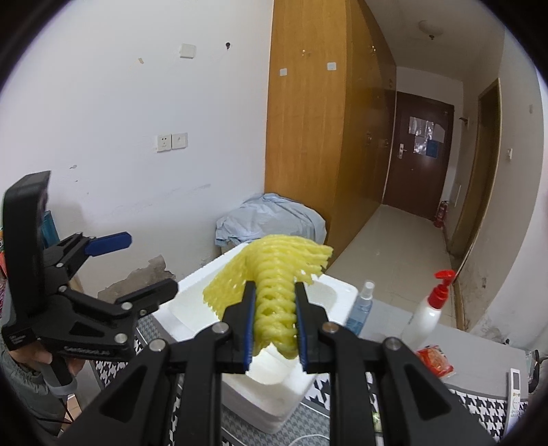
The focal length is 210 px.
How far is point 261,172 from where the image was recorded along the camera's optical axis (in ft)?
5.050

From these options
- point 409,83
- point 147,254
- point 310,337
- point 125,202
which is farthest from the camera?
point 409,83

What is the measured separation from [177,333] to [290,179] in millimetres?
1403

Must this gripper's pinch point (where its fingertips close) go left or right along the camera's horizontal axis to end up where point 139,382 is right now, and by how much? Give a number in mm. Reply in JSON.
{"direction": "left", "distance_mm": 48}

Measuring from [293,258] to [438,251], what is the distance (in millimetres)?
2757

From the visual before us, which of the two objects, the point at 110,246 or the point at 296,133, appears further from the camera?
the point at 296,133

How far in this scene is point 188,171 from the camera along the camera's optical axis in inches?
41.61

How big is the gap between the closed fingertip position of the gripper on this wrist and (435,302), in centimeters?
23.0

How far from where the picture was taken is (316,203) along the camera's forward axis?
1.409 meters

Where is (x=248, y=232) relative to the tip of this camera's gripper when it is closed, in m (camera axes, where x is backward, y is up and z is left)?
(-1.060, 0.046, 0.148)

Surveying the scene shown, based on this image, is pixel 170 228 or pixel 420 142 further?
pixel 420 142

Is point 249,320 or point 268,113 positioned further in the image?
point 268,113

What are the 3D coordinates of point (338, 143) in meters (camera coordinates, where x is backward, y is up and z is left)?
(-1.150, 0.548, -0.388)

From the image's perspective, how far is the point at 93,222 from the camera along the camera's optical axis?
27.67 inches

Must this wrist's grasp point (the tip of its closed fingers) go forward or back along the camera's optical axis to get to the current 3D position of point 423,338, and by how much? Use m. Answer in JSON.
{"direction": "forward", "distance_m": 0.079}

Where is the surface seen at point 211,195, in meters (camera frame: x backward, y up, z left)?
(-1.245, 0.234, 0.390)

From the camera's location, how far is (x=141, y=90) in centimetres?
65.6

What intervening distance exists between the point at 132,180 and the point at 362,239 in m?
2.209

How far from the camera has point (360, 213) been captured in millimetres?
2105

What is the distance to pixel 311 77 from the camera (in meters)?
1.051

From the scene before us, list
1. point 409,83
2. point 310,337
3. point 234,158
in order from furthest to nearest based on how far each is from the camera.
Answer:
point 409,83 → point 234,158 → point 310,337

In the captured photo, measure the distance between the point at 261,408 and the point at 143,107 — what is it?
1.112 meters

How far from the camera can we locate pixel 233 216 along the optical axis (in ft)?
4.396

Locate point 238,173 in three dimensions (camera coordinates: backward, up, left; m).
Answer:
(-1.362, 0.408, 0.241)

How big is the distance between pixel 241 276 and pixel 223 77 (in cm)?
129.4

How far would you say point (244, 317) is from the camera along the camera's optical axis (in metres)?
0.084

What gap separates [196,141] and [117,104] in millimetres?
504
